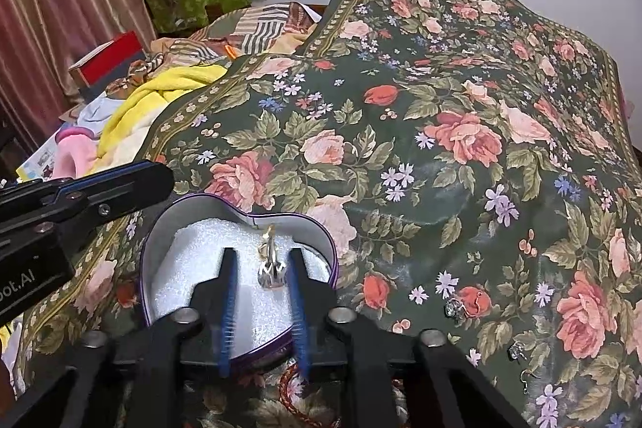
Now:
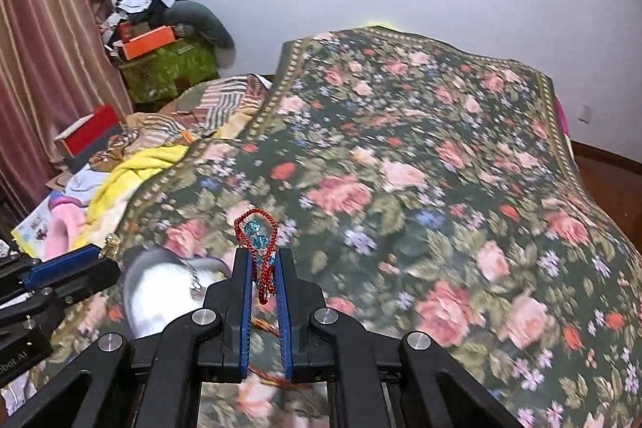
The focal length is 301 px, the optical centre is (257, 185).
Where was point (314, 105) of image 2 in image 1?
[382, 33]
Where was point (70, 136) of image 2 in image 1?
[86, 64]
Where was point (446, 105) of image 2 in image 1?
[523, 60]
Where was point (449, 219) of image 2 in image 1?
[585, 192]
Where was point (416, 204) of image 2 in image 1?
[549, 166]
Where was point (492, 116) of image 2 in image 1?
[565, 84]
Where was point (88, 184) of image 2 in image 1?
[103, 113]
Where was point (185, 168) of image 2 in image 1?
[232, 85]
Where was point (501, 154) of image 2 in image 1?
[577, 126]
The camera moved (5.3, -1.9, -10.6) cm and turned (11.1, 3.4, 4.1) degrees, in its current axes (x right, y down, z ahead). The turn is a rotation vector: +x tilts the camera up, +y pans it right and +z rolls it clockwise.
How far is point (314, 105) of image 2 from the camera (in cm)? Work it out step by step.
Match in image 1: (382, 33)
Lens distortion: too large to triangulate
Estimated depth ≈ 59.8 cm
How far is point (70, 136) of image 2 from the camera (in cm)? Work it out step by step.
Match in image 1: (86, 64)
Lens distortion: too large to triangulate
Estimated depth ≈ 102.4 cm
